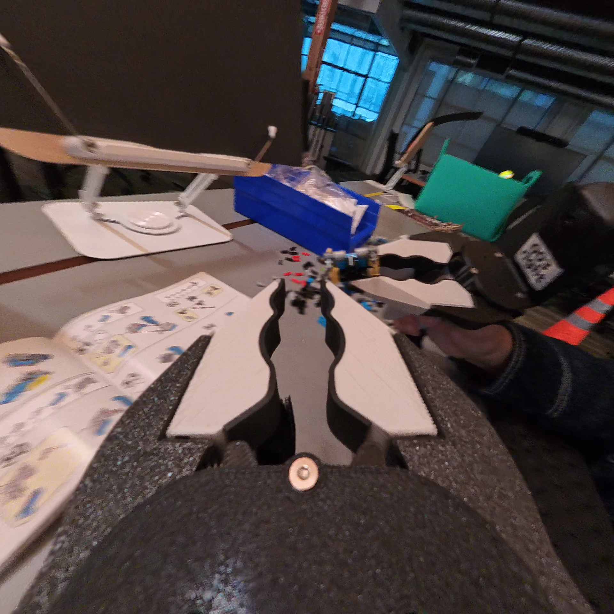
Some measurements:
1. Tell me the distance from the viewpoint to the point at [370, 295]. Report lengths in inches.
7.9 in.
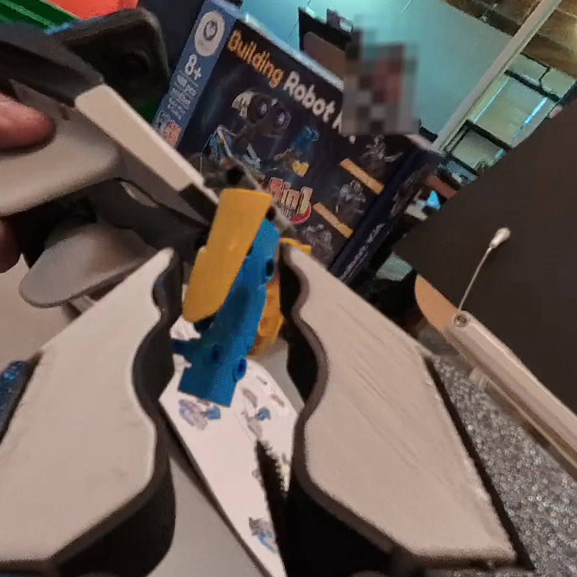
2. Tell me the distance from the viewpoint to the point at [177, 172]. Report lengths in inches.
6.0 in.
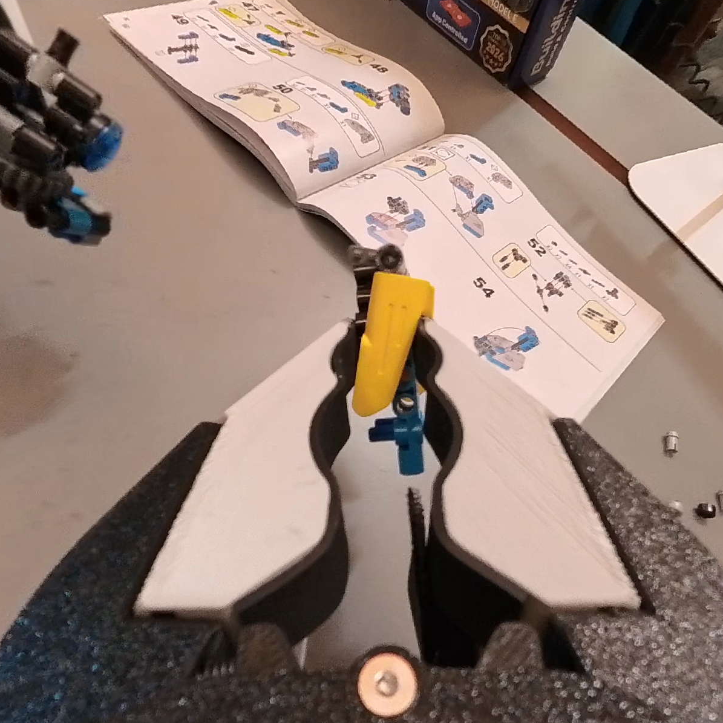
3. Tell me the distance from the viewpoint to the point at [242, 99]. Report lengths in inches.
11.1 in.
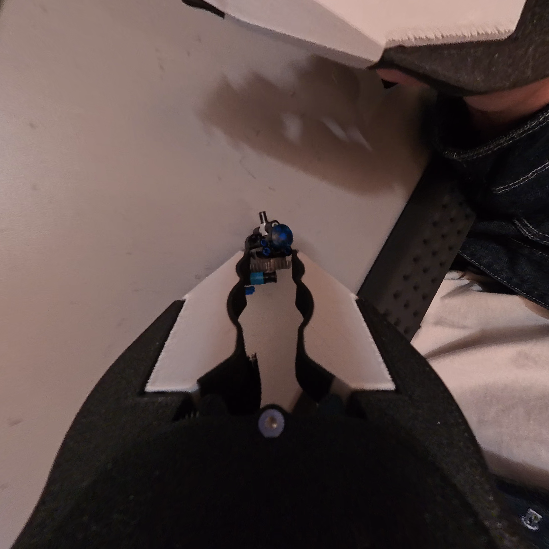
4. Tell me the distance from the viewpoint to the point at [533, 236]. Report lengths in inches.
9.6 in.
